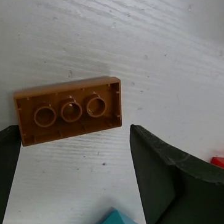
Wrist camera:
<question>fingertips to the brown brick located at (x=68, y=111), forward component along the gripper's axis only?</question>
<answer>0.3 inches</answer>
